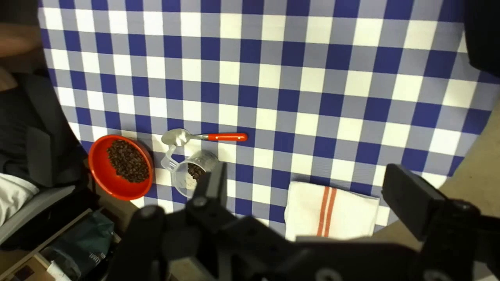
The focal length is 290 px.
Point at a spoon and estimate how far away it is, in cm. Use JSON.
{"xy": [176, 137], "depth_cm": 62.2}
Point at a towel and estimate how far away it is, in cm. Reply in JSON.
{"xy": [329, 212], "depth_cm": 57.2}
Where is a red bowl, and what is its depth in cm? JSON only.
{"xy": [125, 190], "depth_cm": 68.3}
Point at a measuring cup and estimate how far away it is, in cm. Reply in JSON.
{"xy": [204, 158], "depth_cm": 59.3}
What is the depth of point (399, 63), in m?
0.482
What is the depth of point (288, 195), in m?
0.600
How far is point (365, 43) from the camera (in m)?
0.484
